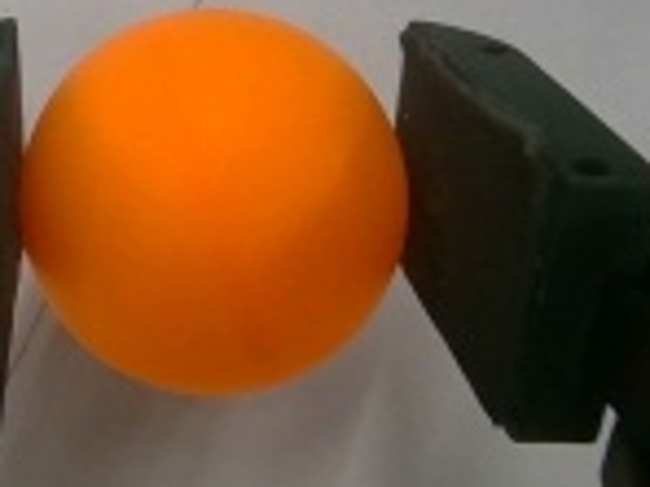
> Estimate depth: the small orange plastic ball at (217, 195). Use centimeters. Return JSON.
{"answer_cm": 8.7}
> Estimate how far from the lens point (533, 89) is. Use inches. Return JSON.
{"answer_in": 3.9}
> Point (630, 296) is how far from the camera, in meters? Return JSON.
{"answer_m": 0.089}
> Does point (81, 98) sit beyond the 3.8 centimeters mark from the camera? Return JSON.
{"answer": true}
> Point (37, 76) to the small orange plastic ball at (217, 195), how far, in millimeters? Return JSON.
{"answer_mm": 58}
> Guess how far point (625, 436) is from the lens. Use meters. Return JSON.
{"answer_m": 0.090}
